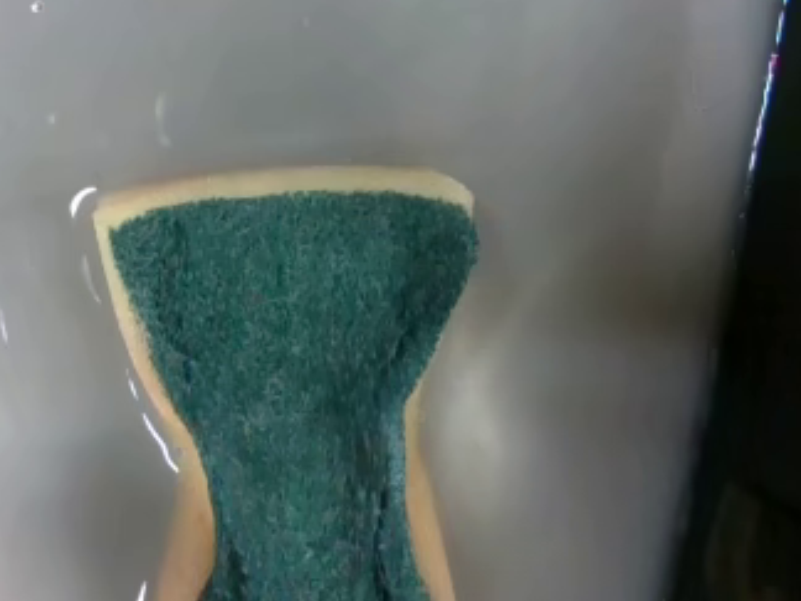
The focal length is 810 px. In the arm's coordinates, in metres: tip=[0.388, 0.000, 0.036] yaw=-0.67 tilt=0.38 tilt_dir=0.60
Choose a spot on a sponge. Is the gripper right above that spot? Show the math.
Sponge: pixel (300, 389)
Spot straight below the gripper: (290, 468)
Gap right in the picture ≈ 0.001 m
Gap up in the picture ≈ 0.011 m
Picture right, in the arm's axes = (cos(yaw), sin(yaw)) = (cos(-0.67), sin(-0.67)) = (0.784, -0.621)
Picture up, in the arm's axes = (-sin(yaw), cos(yaw)) = (0.621, 0.784)
Move = gap right · picture right + gap up · picture up = 0.001 · (0.784, -0.621) + 0.011 · (0.621, 0.784) = (0.008, 0.008) m
New position = tip + move = (0.388, 0.000) + (0.008, 0.008) = (0.396, 0.008) m
Length of the move = √(0.008² + 0.008²) = 0.011 m
Lined up (within 0.02 m)? 0.011 < 0.02, so yes
